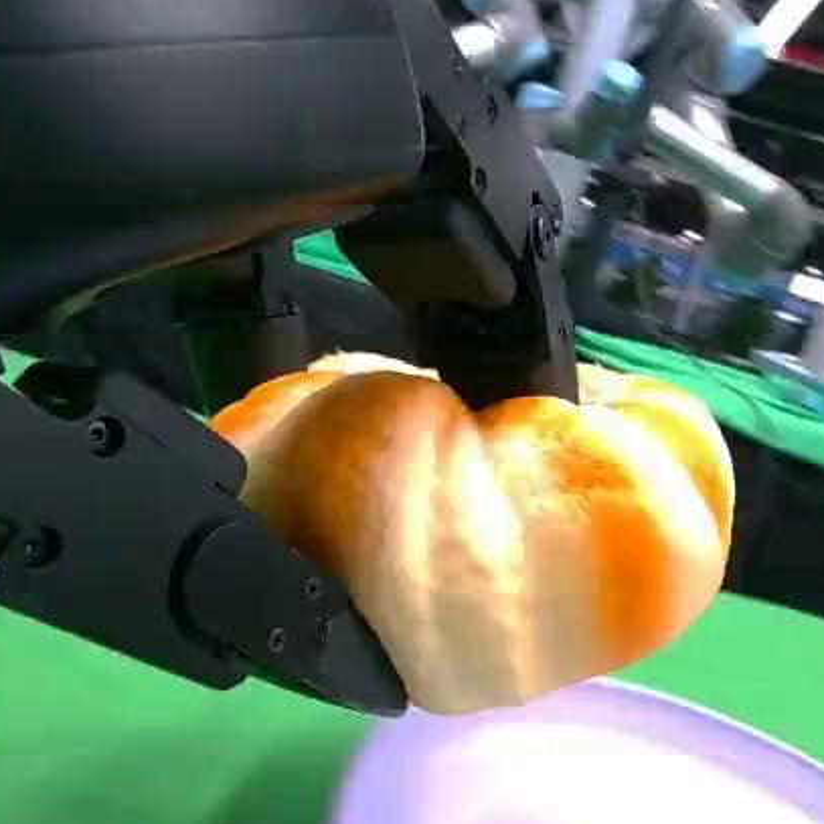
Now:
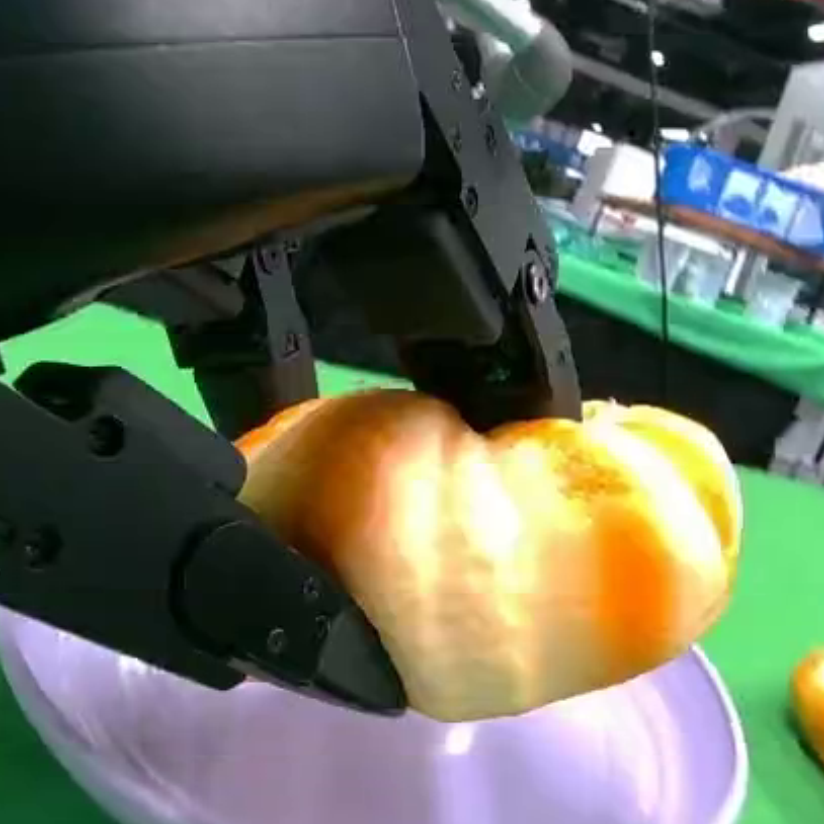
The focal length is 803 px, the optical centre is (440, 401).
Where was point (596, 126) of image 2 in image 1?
[813, 270]
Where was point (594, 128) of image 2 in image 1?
[810, 272]
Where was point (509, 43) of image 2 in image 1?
[739, 201]
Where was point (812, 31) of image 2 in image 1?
out of view
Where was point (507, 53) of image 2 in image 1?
[736, 211]
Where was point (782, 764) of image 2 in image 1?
out of view
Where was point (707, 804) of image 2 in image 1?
out of view
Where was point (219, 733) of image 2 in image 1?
out of view
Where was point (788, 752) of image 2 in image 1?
out of view
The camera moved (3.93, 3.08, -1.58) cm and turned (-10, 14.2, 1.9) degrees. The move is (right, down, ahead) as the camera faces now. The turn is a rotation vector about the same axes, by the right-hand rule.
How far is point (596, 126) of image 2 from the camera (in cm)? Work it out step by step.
Same point in image 1: (813, 270)
Lens distortion: small
With the camera's turn undone = (813, 270) rotated by (10, -14.2, -1.9) degrees = (596, 127)
Disparity in y = 127 - 126 = 1 px, too small to triangulate
Estimated depth ≈ 552.1 cm
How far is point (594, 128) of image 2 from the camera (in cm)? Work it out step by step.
Same point in image 1: (810, 272)
Lens distortion: small
With the camera's turn undone = (810, 272) rotated by (10, -14.2, -1.9) degrees = (593, 129)
Disparity in x = 593 - 594 = -1 px, too small to triangulate
Estimated depth ≈ 552.2 cm
